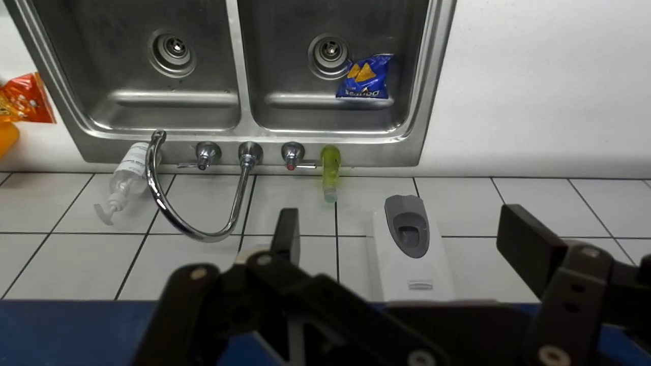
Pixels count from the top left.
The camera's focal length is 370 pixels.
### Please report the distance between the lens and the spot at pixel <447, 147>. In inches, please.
Close to 36.0 in.

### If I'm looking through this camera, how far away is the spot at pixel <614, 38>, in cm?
Roughly 74.1 cm.

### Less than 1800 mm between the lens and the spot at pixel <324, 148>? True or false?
true

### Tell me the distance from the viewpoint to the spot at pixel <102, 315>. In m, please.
Estimated at 0.283 m.

